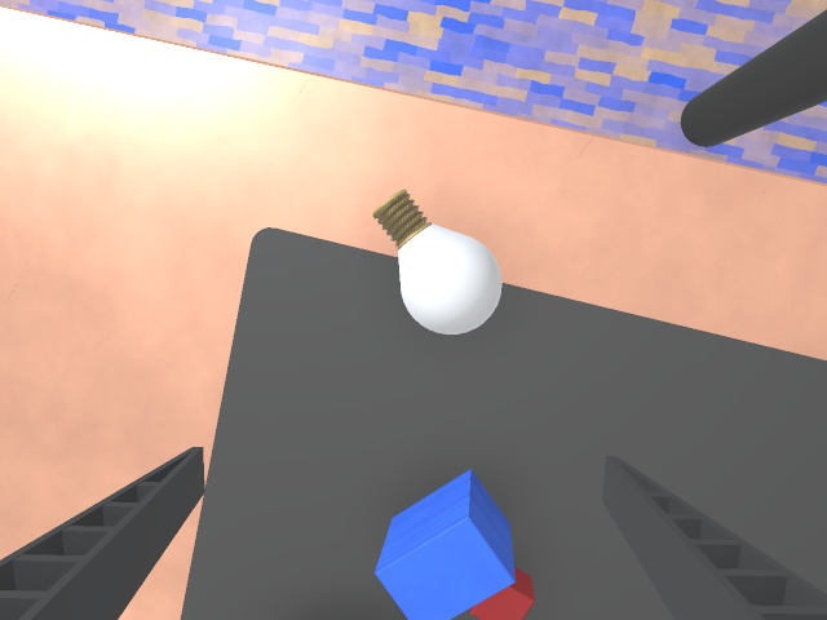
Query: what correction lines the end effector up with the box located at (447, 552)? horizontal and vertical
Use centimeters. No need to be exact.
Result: The gripper is lined up with the box located at (447, 552) once it moves 2 centimetres to the right and 12 centimetres down.
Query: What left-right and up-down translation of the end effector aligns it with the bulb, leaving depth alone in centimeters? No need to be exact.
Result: The lateral and vertical move bringing the gripper in line with the bulb is 2 centimetres to the right and 4 centimetres up.
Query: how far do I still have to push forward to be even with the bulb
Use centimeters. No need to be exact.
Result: The approach depth from the fingertips to the bulb is about 17 centimetres.
